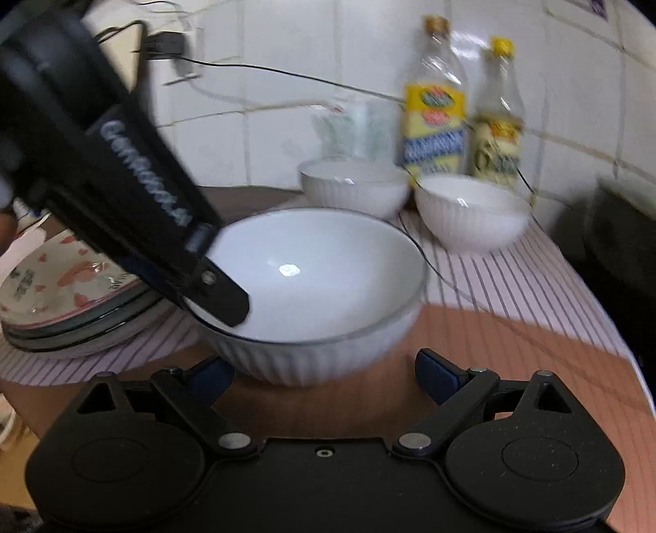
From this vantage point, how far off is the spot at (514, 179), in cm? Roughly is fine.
It's 33cm away.

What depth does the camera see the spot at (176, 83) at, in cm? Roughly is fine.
Its depth is about 42cm.

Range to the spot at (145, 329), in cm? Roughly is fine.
I'd say 19cm.

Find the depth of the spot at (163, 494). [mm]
Close to 37mm.

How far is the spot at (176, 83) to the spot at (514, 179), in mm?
Somewhere around 568mm.

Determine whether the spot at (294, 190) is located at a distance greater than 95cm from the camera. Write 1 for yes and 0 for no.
0

